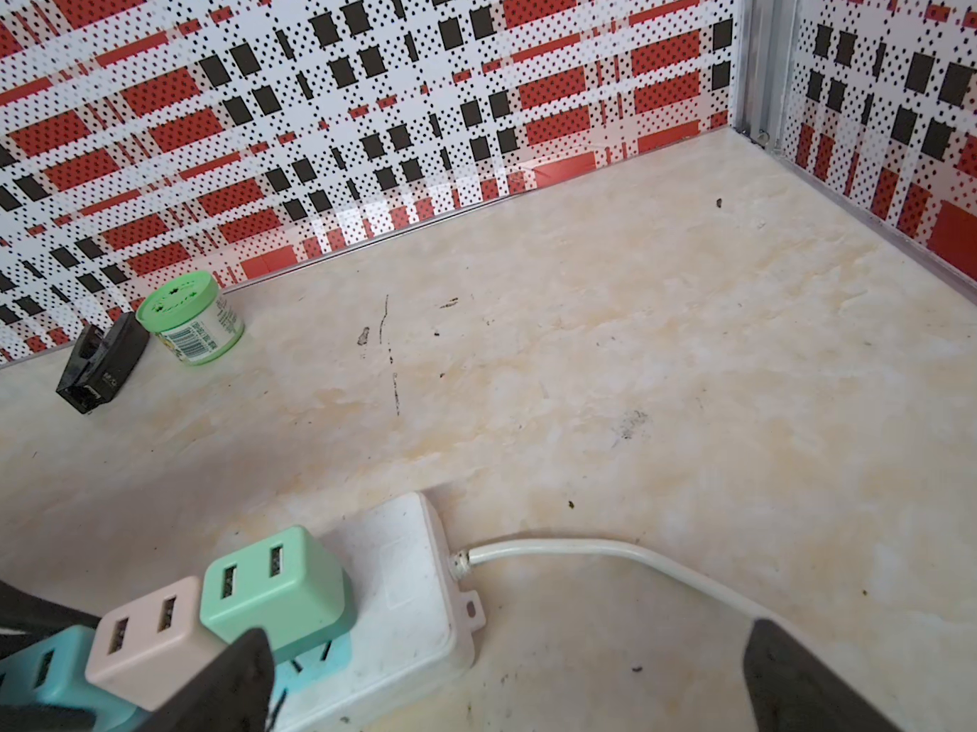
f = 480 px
Suppose the green adapter were carried across to the other side of the gripper. Would the gripper then be to the right of it, as the camera sees it?
no

If the arm must stay on the far side of the blue square socket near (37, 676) from the green adapter, which side of the blue square socket should it be on, right or left?
left

Would a gripper starting at the left edge of the image have more or less risk of hitting the blue square socket than one at the right edge?
more

